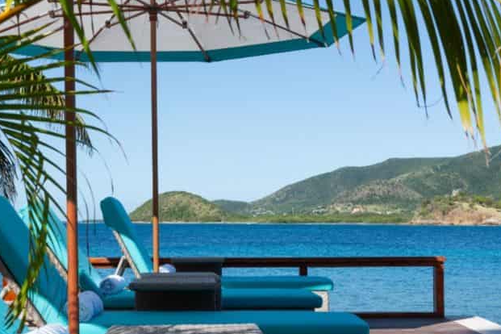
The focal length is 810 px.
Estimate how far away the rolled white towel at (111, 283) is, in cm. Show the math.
Opposite edges: (98, 284), (127, 284)
Real span ≈ 18.8 cm
Span in the image = 127 - 98 = 29 px
Distance from the camera = focal length * real span / span in the image = 810 * 18.8 / 29 = 525.1 cm
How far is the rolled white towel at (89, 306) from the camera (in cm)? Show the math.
Opposite edges: (87, 290), (87, 322)
Real span ≈ 15.6 cm
Span in the image = 322 - 290 = 32 px
Distance from the camera = focal length * real span / span in the image = 810 * 15.6 / 32 = 394.9 cm
